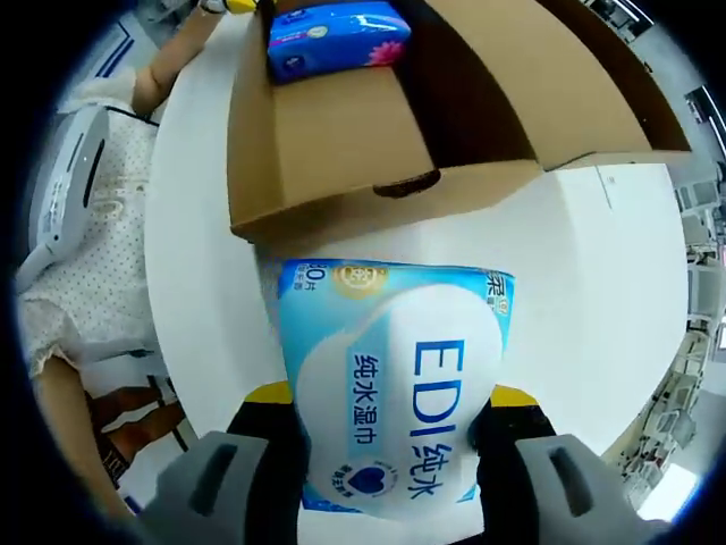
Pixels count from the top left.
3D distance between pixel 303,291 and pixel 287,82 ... 24.2 centimeters
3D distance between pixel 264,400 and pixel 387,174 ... 16.9 centimeters
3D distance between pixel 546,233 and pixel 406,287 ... 20.7 centimeters
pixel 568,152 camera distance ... 8.8 centimeters
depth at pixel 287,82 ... 17.0 centimeters
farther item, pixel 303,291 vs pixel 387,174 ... Pixel 387,174
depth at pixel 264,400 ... 7.6 centimeters
